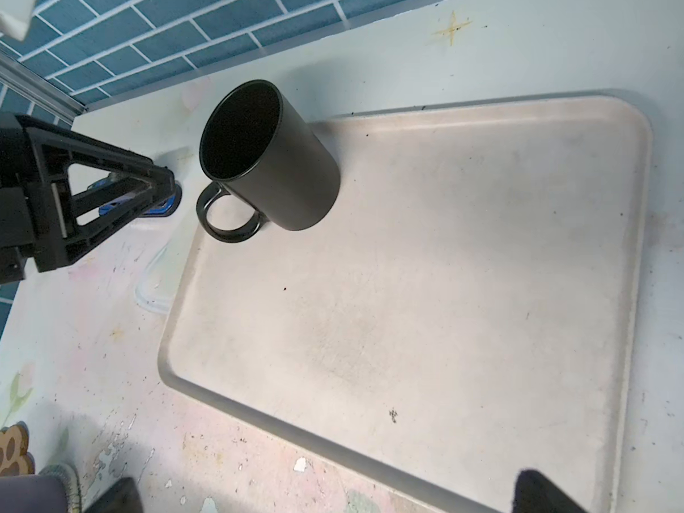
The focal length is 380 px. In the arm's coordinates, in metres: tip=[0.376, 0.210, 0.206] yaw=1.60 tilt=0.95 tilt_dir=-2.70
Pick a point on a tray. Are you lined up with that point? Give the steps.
Tray: at (413, 335)
Where the gripper would land if it went straight down: (461, 457)
Error right in the image ≈ -0.024 m
Error up in the image ≈ 0.077 m
Image right, in the arm's axes = (cos(yaw), sin(yaw)) = (cos(1.60), sin(1.60)) = (-0.029, 1.000)
Image up, in the arm's axes = (-sin(yaw), cos(yaw)) = (-1.000, -0.029)
Move = error right × image right + error up × image up = -0.024 × (-0.029, 1.000) + 0.077 × (-1.000, -0.029) = (-0.076, -0.026) m
New position = tip + move = (0.376, 0.210) + (-0.076, -0.026) = (0.300, 0.184) m
Length of the move = √((-0.076)² + (-0.026)²) = 0.080 m
Lined up (within 0.02 m)? 0.080 ≥ 0.02, so no
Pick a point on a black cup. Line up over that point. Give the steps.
Black cup: at (266, 161)
Where the gripper would land if it went straight down: (461, 457)
Error right in the image ≈ -0.096 m
Error up in the image ≈ 0.188 m
Image right, in the arm's axes = (cos(yaw), sin(yaw)) = (cos(1.60), sin(1.60)) = (-0.029, 1.000)
Image up, in the arm's axes = (-sin(yaw), cos(yaw)) = (-1.000, -0.029)
Move = error right × image right + error up × image up = -0.096 × (-0.029, 1.000) + 0.188 × (-1.000, -0.029) = (-0.185, -0.101) m
New position = tip + move = (0.376, 0.210) + (-0.185, -0.101) = (0.191, 0.109) m
Length of the move = √((-0.185)² + (-0.101)²) = 0.211 m
Lined up before the move (within 0.02 m)? 0.211 ≥ 0.02, so no
